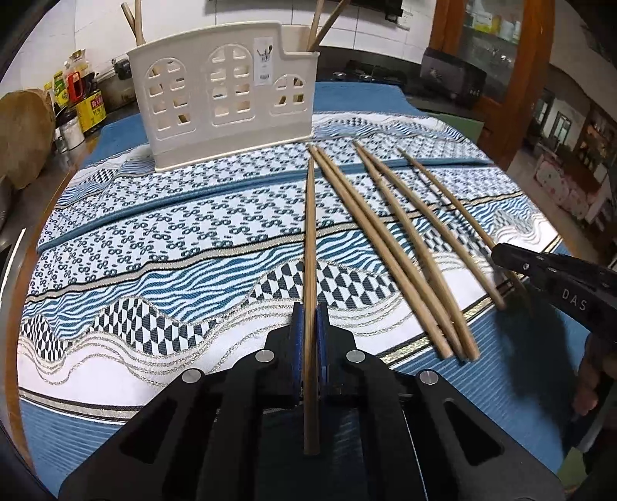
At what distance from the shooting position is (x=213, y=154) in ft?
0.74

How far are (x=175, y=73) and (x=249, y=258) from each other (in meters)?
0.18

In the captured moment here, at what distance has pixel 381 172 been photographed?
23.0 centimetres

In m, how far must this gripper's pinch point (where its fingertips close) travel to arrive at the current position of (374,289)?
0.04

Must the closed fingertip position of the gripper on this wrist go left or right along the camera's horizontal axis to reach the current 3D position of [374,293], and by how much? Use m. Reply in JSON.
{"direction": "right", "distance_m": 0.040}

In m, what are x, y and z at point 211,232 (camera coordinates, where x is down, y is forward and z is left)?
(-0.012, 0.164, 0.073)

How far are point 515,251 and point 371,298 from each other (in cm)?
12.8

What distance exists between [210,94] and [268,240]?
0.15 metres

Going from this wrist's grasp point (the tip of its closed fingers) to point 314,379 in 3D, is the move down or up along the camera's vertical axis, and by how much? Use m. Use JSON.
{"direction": "down", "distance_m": 0.028}

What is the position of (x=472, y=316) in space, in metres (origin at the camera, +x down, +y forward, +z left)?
(0.048, 0.136, -0.115)

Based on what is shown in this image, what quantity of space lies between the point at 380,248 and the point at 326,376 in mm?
110

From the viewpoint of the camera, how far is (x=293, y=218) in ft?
0.59

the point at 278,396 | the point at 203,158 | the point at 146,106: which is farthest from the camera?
the point at 203,158

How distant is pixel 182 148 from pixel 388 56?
1280mm

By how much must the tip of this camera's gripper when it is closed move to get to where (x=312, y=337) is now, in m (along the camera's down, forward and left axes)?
(0.010, -0.017, -0.001)

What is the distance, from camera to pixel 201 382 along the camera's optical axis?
0.197ft

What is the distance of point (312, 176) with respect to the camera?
0.691ft

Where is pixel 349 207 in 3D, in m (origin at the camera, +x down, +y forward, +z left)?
(-0.034, 0.188, -0.031)

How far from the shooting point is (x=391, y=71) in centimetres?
75.9

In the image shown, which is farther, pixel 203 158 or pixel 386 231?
pixel 203 158

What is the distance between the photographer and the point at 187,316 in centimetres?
12.5

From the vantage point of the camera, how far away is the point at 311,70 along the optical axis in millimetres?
200

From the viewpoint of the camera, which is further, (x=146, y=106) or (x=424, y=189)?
(x=424, y=189)

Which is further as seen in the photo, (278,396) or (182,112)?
(182,112)

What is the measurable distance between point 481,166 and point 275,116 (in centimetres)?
31.3

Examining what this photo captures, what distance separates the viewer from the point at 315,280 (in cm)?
14.4

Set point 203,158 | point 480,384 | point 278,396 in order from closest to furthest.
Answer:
1. point 278,396
2. point 480,384
3. point 203,158
